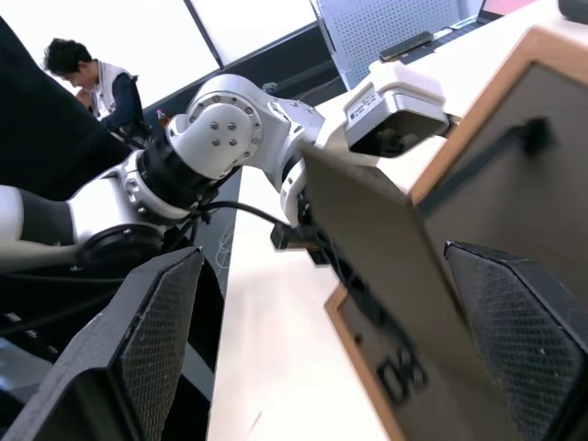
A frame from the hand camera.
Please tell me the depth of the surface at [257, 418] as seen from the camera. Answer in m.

0.28 metres.

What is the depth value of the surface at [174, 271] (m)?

Somewhere near 0.08 metres.

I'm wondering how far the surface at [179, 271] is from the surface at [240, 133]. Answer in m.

Approximately 0.19 metres.

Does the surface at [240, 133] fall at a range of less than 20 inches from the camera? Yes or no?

yes

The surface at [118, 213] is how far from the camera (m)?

Maybe 0.28 metres.

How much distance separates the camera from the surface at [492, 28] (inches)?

Maybe 23 inches.

